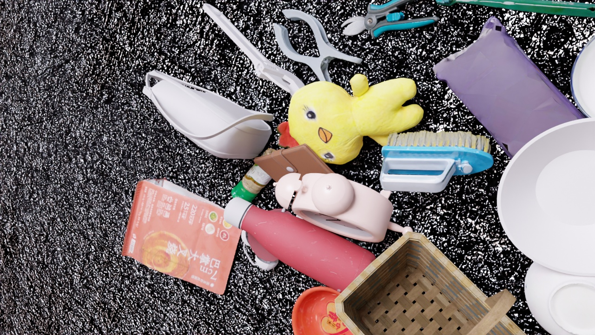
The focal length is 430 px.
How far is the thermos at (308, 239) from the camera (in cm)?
64.4
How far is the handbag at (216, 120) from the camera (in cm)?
68.3
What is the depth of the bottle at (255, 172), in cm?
73.5
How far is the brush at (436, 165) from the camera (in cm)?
55.3
